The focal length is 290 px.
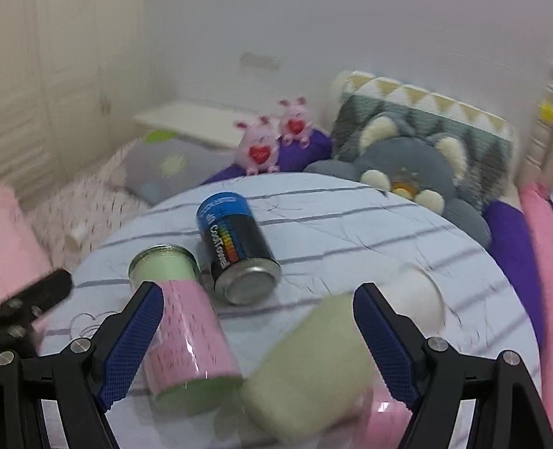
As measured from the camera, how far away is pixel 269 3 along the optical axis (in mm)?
1025

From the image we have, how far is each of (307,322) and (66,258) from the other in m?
0.932

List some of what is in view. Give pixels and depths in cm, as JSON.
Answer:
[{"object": "small pink cup", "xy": [385, 411], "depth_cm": 14.9}, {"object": "grey plush cushion", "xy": [408, 171], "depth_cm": 78.1}]

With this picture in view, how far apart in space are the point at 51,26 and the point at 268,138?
1450mm

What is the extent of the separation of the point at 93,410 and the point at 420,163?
2.895 feet

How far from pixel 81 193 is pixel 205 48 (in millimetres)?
994

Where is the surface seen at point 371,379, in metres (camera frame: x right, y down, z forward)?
(0.068, 0.108, 0.176)

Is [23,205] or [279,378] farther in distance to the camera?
[23,205]

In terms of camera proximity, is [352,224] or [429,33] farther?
[429,33]

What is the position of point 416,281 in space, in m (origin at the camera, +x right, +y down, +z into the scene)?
(0.117, 0.048, 0.219)

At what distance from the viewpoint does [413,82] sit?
3.025ft

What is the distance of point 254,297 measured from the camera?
0.263m

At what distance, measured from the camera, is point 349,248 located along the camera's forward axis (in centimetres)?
34.3

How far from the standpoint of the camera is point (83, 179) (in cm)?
116.3

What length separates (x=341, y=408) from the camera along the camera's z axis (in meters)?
0.162

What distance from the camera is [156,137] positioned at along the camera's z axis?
119.9cm

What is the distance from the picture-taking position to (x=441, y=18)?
718 mm
